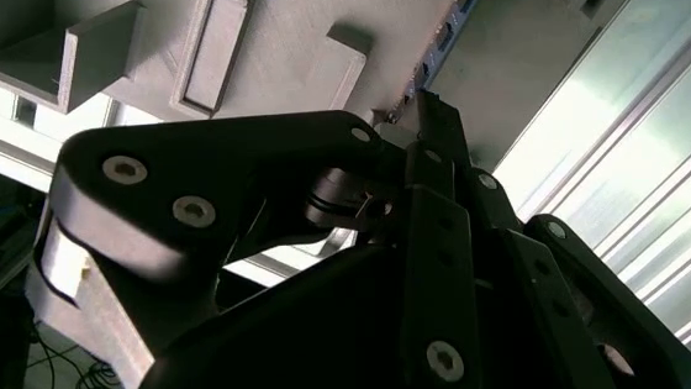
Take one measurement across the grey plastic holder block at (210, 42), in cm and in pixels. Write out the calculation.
True span ≈ 1.8 cm
Edges: (188, 35), (237, 52)
Span in the image = √((237 - 188)² + (52 - 35)²) = 52 px
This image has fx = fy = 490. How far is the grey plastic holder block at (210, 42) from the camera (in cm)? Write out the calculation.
Distance from the camera = focal length × true span / span in the image = 490 × 1.8 / 52 = 17.0 cm
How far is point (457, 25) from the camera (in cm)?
16.2
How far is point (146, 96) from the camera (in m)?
0.209
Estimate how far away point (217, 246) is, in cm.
7.1
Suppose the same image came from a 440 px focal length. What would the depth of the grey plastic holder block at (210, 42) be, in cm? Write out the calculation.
Distance from the camera = focal length × true span / span in the image = 440 × 1.8 / 52 = 15.2 cm
